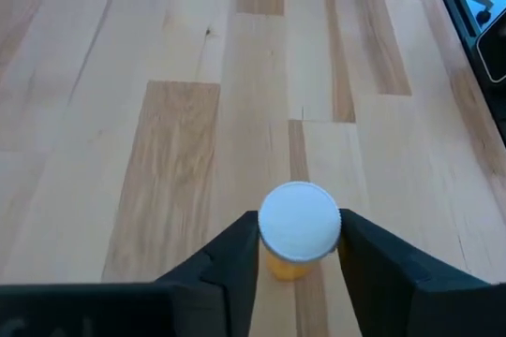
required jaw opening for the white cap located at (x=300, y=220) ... 1.0 inches
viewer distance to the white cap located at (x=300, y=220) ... 3.7 inches
